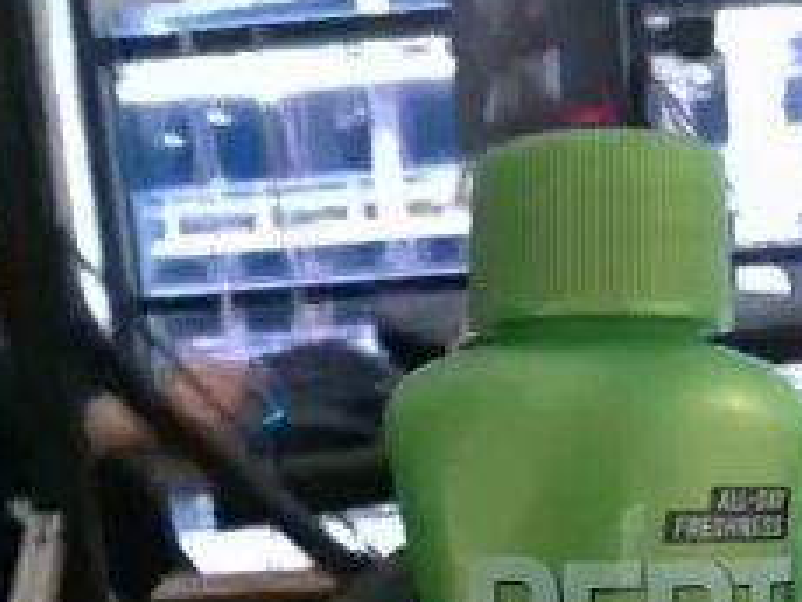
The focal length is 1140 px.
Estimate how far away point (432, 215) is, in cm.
347.3
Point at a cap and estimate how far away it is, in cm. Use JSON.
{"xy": [600, 201], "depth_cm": 9.2}
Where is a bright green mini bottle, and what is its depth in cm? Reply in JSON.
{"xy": [607, 446], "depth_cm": 8.6}
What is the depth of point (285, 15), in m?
3.418
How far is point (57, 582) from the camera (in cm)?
77.0
